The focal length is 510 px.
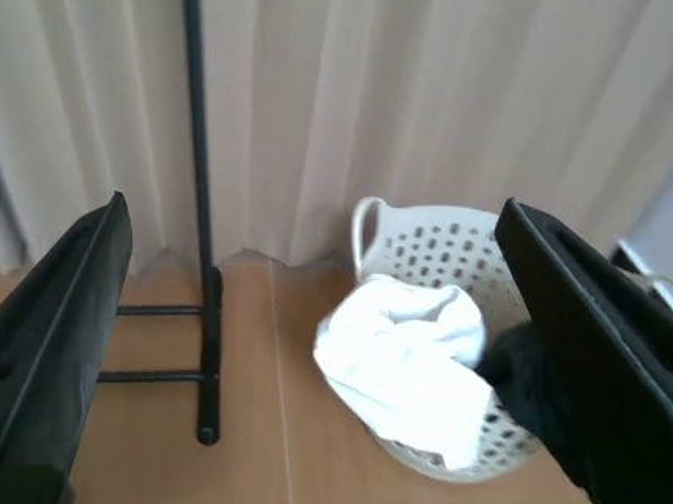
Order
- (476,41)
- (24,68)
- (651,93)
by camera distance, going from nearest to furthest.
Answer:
(24,68) → (476,41) → (651,93)

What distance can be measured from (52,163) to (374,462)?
805 mm

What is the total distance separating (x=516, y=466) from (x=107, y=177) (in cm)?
90.7

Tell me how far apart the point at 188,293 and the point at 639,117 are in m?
0.999

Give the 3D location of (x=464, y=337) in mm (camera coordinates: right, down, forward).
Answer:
(169, 115, 711)

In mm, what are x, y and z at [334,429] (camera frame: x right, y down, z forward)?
(-4, 324, 945)

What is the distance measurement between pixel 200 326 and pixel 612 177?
3.105 ft

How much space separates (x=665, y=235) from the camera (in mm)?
1179

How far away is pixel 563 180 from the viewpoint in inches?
45.74

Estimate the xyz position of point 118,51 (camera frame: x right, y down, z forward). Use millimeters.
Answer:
(-364, -337, 815)

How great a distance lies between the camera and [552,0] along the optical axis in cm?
86.8

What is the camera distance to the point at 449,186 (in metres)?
1.134

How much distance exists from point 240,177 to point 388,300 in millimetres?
481

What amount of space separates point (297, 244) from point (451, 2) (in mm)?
568

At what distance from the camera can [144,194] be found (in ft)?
3.327

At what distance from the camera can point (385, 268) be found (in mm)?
941

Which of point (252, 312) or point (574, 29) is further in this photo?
point (252, 312)

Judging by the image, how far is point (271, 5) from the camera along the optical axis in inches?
32.80

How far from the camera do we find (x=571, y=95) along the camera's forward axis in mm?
1011

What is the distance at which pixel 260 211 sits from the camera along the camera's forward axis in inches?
44.38

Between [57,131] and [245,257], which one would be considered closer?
[57,131]

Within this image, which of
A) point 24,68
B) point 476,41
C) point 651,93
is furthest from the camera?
point 651,93

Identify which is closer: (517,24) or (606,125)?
(517,24)
